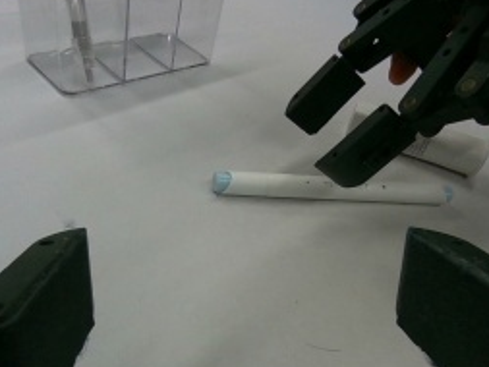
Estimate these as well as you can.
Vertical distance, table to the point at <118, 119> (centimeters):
0.0
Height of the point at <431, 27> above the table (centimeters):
9.0
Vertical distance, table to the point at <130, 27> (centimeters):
4.0
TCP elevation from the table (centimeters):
6.4
